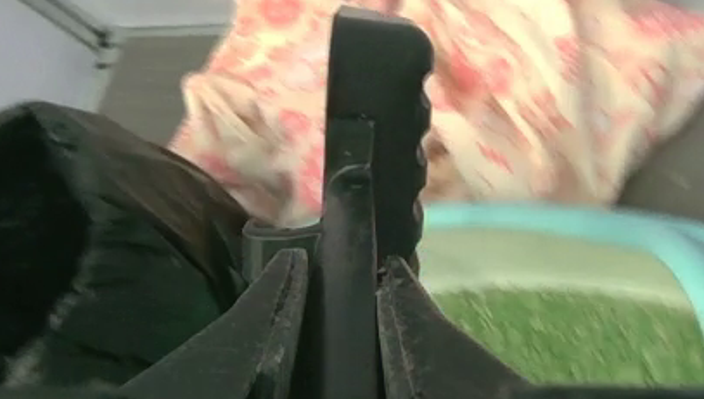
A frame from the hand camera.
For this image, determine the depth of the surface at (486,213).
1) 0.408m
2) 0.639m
1) 0.408m
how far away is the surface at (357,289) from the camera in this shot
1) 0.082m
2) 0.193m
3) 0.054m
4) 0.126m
4) 0.126m
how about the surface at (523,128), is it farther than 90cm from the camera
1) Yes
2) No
2) No
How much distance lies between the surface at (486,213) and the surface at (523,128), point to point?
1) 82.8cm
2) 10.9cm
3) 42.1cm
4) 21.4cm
2) 10.9cm
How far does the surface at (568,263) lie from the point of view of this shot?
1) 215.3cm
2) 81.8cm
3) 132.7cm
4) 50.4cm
4) 50.4cm
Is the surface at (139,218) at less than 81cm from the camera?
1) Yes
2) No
1) Yes
